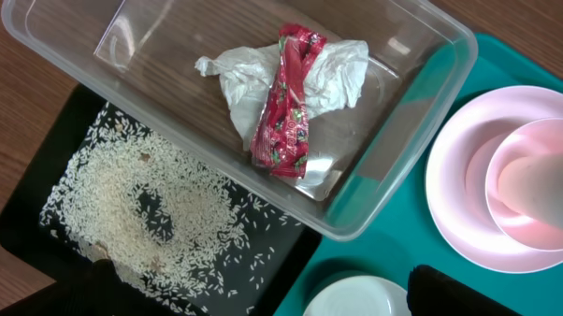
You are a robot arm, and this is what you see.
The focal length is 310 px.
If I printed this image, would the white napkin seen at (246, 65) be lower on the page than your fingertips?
No
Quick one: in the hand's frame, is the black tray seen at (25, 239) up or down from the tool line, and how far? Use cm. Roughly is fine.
13 down
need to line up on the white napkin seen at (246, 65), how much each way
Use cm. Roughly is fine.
2 to the left, 4 up
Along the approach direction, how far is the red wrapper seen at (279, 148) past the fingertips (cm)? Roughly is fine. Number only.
18
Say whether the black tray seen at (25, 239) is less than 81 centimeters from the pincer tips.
Yes
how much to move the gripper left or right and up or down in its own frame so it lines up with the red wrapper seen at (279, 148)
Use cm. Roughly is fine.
1 to the right, 3 down
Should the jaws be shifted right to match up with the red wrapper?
Yes
